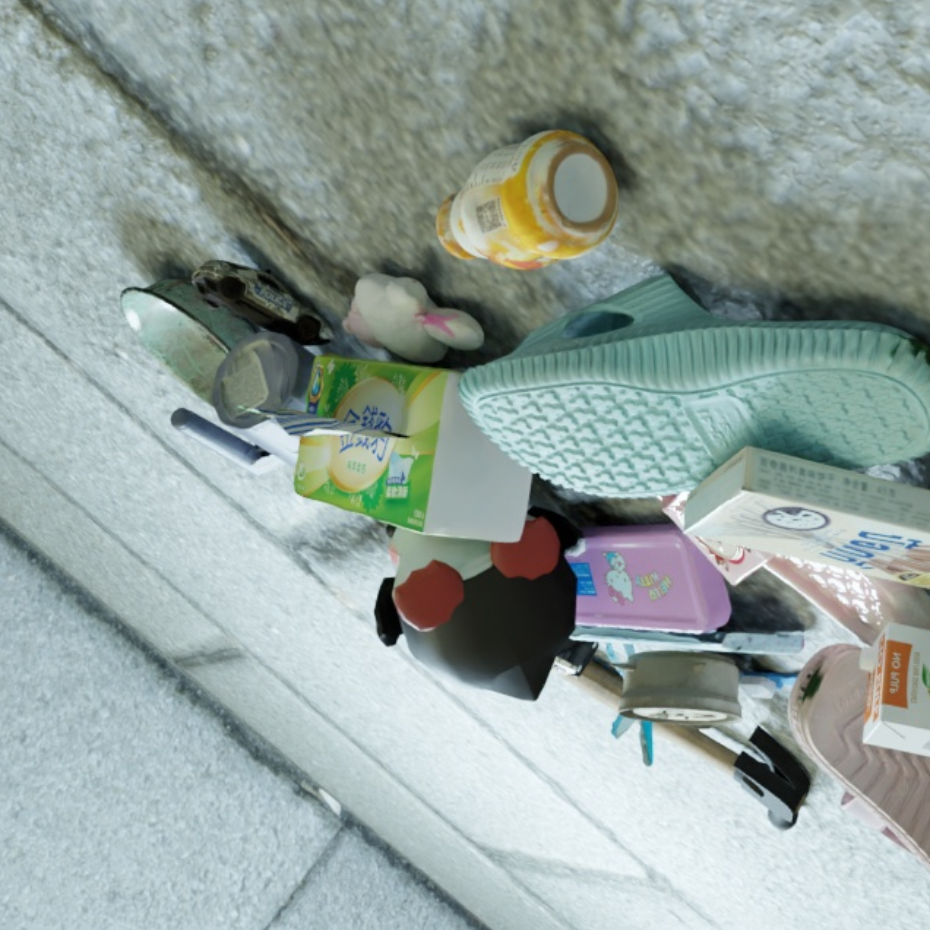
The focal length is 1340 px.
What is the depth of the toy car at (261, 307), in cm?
99.8
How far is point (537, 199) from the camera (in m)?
0.646
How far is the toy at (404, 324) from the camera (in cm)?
87.7
